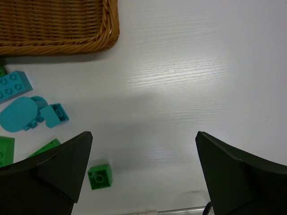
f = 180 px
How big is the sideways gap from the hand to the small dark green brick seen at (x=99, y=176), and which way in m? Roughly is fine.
Measured left/right from the fingertips, the small dark green brick seen at (x=99, y=176) sits 0.07 m to the left.
